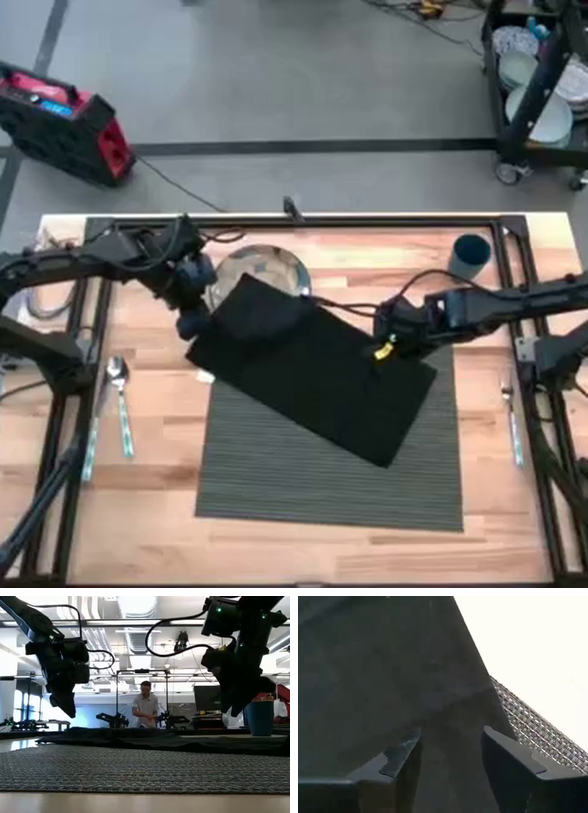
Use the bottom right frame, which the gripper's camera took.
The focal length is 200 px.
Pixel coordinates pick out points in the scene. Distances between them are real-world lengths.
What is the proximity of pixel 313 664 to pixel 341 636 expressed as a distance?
0.126 ft

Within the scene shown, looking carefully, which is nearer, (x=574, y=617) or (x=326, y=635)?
(x=574, y=617)

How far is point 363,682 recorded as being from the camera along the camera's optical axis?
17.4cm

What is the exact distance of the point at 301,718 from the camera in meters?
0.185

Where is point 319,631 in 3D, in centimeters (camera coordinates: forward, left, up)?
(17.6, 11.3, 6.7)

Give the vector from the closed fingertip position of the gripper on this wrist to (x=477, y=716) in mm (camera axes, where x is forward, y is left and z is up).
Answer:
(53, -20, 9)

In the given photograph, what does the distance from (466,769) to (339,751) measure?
118mm

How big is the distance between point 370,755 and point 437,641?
0.118 meters

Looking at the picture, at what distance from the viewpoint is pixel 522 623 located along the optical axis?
154 mm

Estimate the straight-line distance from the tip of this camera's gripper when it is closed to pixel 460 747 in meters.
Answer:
0.060

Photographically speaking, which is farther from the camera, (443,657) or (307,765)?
(307,765)

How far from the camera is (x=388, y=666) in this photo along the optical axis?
17.0 cm

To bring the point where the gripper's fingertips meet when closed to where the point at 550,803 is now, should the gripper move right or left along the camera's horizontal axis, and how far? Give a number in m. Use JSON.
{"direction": "right", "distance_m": 0.021}

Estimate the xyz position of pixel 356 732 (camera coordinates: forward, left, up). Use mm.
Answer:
(177, 79, -25)

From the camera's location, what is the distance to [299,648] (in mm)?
180

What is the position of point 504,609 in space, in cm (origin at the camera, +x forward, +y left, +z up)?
(15.6, -4.8, 7.5)

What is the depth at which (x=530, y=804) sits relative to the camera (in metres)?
0.062

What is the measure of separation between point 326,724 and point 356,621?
0.324 feet

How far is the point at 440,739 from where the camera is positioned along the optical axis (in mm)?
168

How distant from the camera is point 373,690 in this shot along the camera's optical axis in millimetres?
173

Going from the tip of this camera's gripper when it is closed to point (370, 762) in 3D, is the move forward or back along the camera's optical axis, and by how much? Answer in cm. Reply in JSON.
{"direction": "back", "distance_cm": 4.2}

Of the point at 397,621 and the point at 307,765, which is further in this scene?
the point at 307,765

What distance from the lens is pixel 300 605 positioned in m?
0.176

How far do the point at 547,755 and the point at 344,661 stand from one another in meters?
0.190

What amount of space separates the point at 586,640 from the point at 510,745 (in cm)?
12.2
